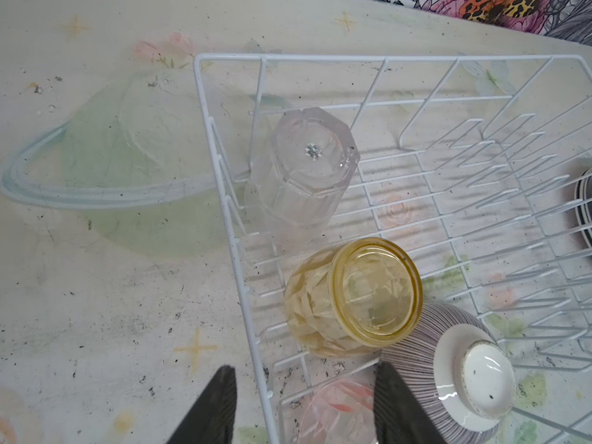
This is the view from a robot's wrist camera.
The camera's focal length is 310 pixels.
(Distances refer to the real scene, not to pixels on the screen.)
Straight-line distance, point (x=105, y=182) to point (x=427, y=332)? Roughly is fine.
30 centimetres
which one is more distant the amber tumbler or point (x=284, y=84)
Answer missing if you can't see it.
Point (x=284, y=84)
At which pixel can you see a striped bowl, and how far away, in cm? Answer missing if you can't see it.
(x=465, y=381), 23 centimetres
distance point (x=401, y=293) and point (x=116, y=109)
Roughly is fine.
30 centimetres
